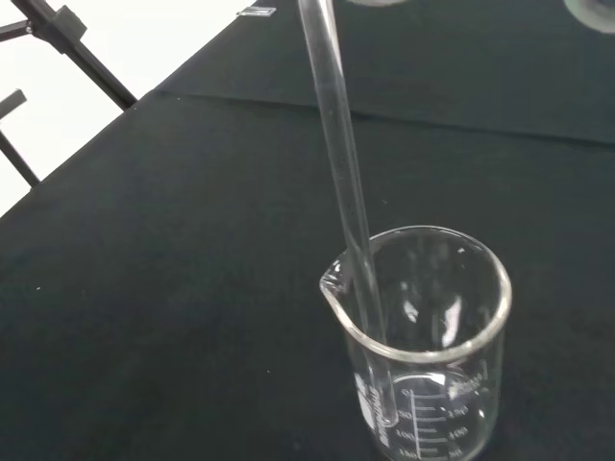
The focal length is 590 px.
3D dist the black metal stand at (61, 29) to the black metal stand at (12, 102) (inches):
57.4
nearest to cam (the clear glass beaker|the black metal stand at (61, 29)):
clear glass beaker
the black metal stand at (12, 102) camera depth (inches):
71.9
